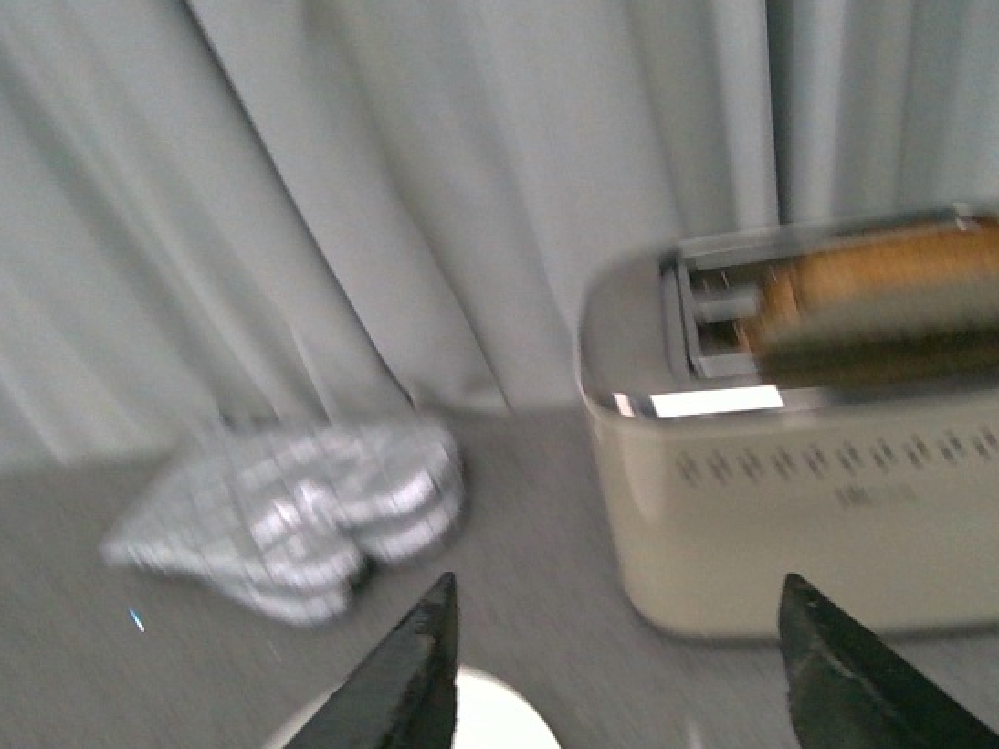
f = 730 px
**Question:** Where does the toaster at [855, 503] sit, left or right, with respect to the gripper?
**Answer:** right

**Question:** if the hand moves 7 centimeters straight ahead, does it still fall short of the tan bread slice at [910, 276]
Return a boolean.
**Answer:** true

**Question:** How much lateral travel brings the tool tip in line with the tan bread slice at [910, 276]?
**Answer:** right 11.8 centimeters

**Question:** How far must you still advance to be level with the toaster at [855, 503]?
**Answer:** 18.1 centimeters

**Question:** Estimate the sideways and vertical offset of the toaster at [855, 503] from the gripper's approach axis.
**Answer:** right 12.6 centimeters; down 11.6 centimeters

